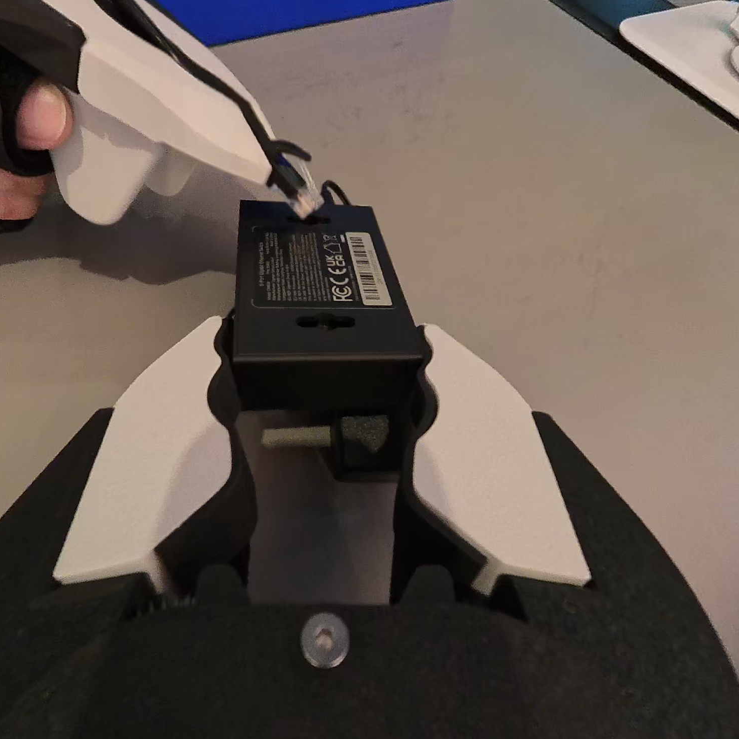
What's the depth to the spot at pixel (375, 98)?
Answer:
271 millimetres or so.
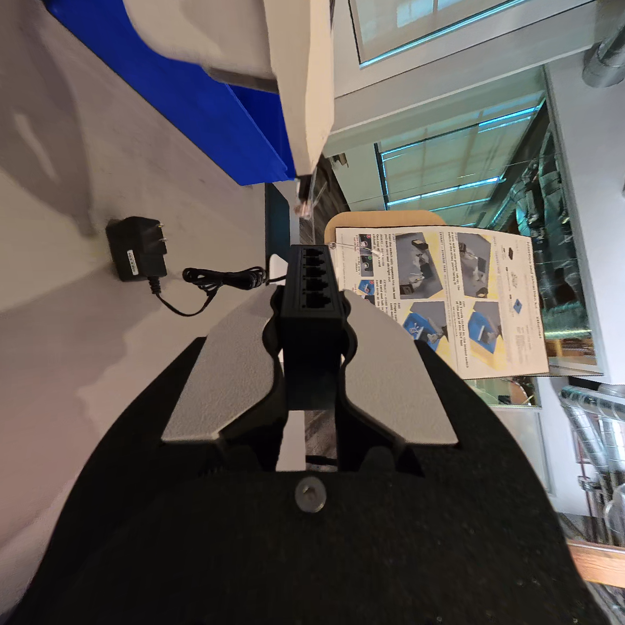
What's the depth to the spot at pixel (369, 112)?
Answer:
2891 millimetres or so.
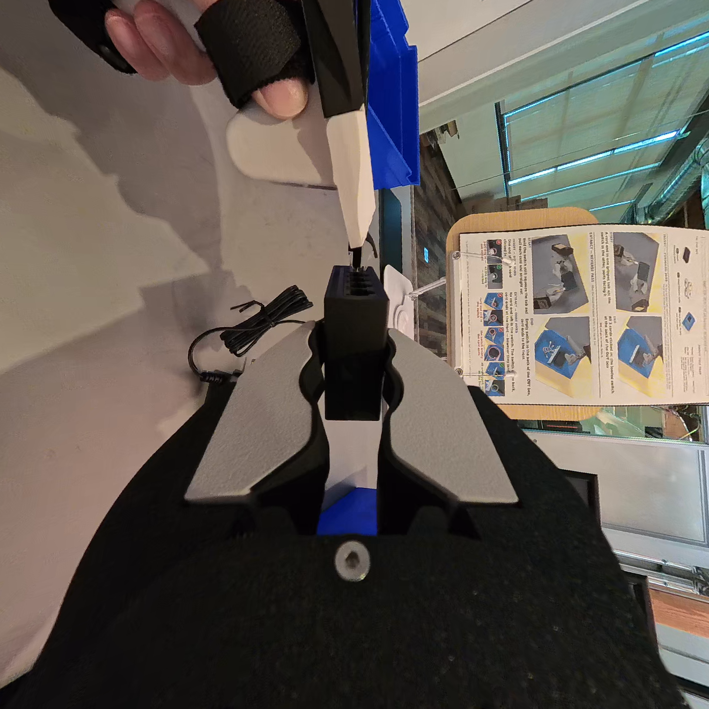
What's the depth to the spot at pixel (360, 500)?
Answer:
408 millimetres or so.
